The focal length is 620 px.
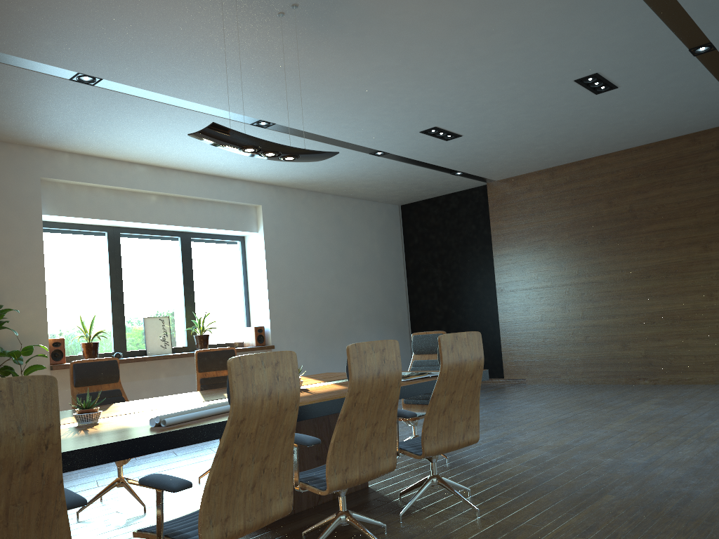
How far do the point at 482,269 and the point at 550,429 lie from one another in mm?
5576

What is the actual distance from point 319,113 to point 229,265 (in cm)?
382

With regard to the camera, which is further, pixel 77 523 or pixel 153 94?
pixel 153 94

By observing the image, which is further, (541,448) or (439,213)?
(439,213)

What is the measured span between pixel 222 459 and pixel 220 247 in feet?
26.5

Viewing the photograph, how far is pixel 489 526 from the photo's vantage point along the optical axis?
11.8 feet

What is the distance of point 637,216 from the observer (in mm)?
9735

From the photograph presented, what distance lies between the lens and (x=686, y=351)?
930 centimetres

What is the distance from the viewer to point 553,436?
6114 mm

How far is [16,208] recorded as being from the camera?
24.1 ft

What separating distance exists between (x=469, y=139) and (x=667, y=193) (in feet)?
10.9

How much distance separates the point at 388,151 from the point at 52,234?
4.68 m

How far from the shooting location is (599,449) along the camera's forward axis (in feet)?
17.6

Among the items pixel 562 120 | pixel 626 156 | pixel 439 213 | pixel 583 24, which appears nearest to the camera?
pixel 583 24

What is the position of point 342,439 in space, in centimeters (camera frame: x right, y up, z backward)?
(-8, -71, -311)

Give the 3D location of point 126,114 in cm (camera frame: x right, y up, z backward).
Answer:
(-253, 199, -675)

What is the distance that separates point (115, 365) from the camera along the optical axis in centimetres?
505

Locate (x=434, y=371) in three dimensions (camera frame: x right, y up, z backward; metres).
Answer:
(0.62, -0.61, -5.13)

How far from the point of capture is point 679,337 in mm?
9365

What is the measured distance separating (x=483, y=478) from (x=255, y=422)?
2737 mm

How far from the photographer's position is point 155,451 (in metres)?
2.73

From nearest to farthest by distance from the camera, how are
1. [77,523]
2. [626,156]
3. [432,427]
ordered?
[432,427] → [77,523] → [626,156]

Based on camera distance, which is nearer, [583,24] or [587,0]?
[587,0]
